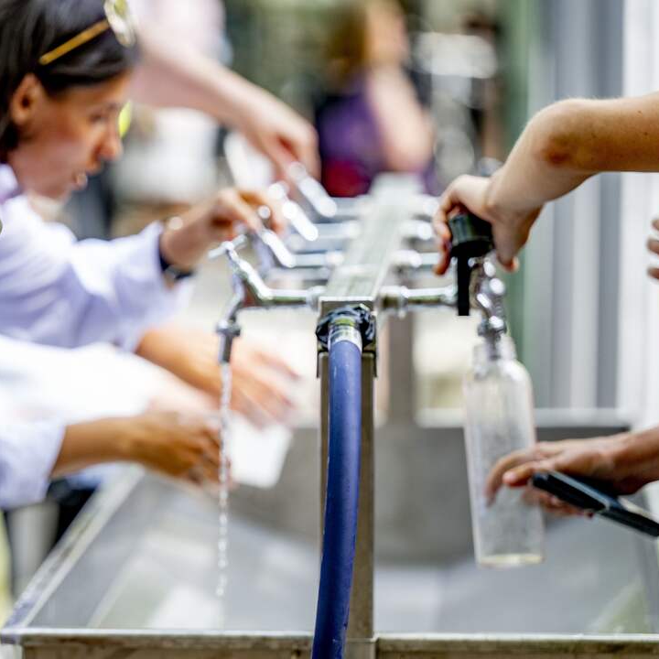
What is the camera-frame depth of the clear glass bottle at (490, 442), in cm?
288.1
